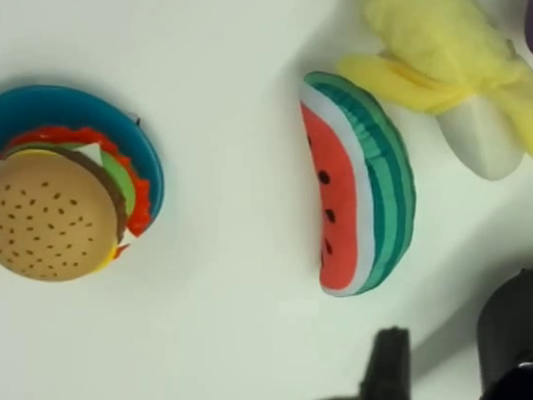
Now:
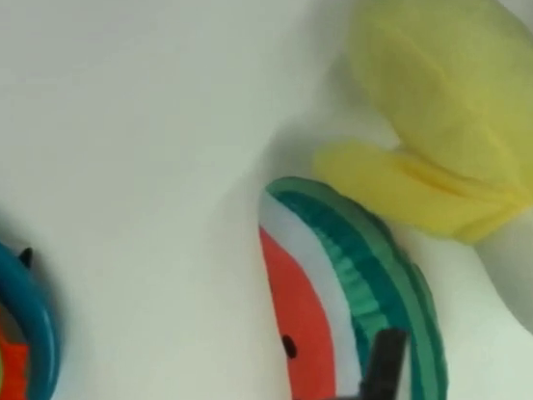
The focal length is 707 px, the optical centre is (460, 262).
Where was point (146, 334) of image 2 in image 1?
[218, 173]
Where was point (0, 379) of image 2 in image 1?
[134, 202]
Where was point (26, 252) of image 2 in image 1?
[138, 120]
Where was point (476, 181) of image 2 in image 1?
[440, 81]
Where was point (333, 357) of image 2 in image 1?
[354, 183]
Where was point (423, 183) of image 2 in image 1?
[409, 81]
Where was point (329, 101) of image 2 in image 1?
[339, 22]
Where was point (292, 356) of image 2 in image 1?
[325, 183]
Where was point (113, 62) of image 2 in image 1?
out of view
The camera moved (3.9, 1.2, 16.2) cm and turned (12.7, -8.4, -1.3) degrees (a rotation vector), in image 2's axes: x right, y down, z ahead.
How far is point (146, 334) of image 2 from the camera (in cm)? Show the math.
In image 1: (218, 173)
Lens distortion: small
With the camera's turn undone = (218, 173) rotated by (-12.7, 8.4, 1.3) degrees = (330, 327)
Disparity in x = 330 - 146 = 184 px
Pixels from centre = 330 - 460 = -130 px
Depth = (focal length * move right - pixels from centre * move ahead) / disparity = (707 * 3.9 - (-130) * 16.2) / 184 = (2757.3 - (-2106)) / 184 = 4863.3 / 184 = 26.4 cm
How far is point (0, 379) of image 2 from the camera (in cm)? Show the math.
In image 1: (134, 202)
Lens distortion: small
With the camera's turn undone = (134, 202) rotated by (-12.7, 8.4, 1.3) degrees = (251, 353)
Disparity in x = 251 - 0 = 251 px
Pixels from centre = 251 - 460 = -209 px
Depth = (focal length * move right - pixels from centre * move ahead) / disparity = (707 * 3.9 - (-209) * 16.2) / 251 = (2757.3 - (-3385.8)) / 251 = 6143.1 / 251 = 24.5 cm
